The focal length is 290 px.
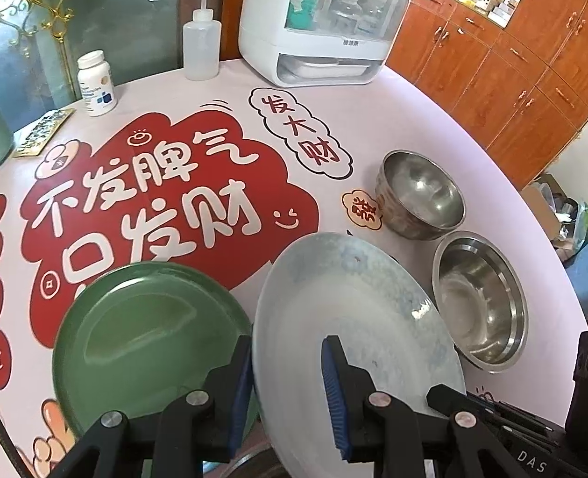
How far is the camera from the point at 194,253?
0.254 m

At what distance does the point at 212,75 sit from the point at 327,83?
0.203 m

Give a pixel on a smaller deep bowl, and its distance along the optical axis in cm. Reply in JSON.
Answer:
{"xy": [422, 194], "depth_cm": 31.4}

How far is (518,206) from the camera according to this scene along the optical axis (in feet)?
1.431

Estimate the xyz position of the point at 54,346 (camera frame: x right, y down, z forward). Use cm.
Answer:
(-19.4, 8.0, 15.9)

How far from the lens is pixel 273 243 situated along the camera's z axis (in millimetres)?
276

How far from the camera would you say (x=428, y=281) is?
0.291 m

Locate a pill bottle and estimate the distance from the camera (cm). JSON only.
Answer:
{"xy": [96, 82], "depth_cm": 29.2}

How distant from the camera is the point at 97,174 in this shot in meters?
0.281

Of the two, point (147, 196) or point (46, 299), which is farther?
point (147, 196)

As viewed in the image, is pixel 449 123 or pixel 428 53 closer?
pixel 449 123

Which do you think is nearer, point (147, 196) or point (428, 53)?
point (147, 196)

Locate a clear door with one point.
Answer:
(324, 17)

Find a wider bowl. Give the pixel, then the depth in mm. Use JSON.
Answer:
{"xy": [478, 297], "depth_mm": 294}

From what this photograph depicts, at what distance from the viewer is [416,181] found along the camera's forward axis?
0.315 metres

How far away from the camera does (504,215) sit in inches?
15.83

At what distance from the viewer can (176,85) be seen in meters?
0.403

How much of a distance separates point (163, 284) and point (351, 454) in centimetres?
20.0

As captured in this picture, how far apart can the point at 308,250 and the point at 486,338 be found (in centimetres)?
26.1

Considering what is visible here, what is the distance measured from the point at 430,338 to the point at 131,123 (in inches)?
17.18

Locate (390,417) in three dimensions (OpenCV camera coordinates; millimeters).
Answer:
(27, 48, 65)

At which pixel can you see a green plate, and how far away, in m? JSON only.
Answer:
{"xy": [147, 330], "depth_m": 0.201}

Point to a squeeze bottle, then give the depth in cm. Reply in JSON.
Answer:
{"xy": [201, 35], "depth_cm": 34.9}
